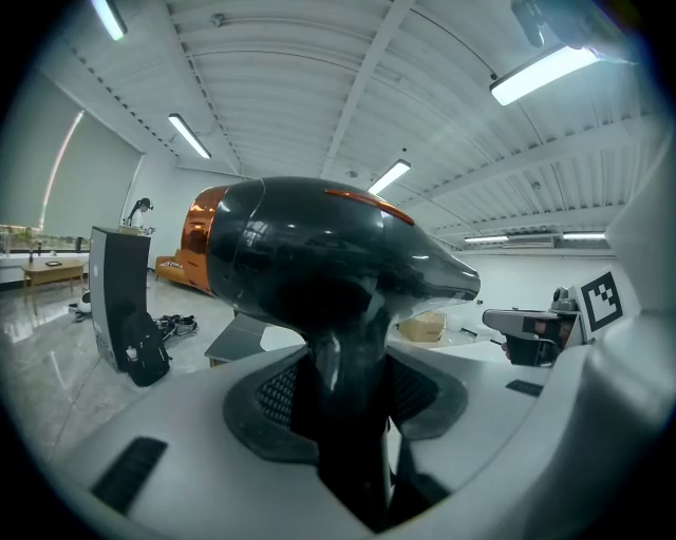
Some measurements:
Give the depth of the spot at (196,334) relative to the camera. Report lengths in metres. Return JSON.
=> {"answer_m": 1.412}
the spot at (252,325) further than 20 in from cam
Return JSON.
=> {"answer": true}
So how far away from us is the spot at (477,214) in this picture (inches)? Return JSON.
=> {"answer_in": 107.7}
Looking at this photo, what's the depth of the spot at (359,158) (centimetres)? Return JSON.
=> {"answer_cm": 216.3}
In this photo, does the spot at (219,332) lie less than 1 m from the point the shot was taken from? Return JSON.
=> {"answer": false}
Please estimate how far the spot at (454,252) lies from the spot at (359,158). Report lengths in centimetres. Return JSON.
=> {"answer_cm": 493.9}
